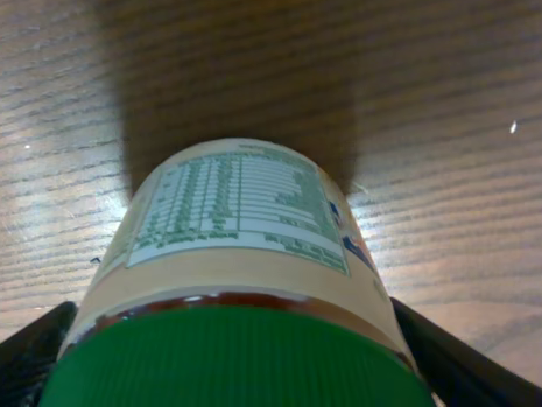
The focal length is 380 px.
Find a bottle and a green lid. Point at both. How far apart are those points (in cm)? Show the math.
Bottle: at (234, 315), depth ≈ 5.9 cm
Green lid: at (211, 356), depth ≈ 5.5 cm
Gap in the image plane ≈ 0.6 cm
Depth gap = 5.9 - 5.5 = 0.4 cm
Total distance = √(gap in the image plane² + depth gap²) = √(0.6² + 0.4²) = 0.7 cm
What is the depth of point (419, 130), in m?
0.101
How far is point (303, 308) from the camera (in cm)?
6.1
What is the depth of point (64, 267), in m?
0.134
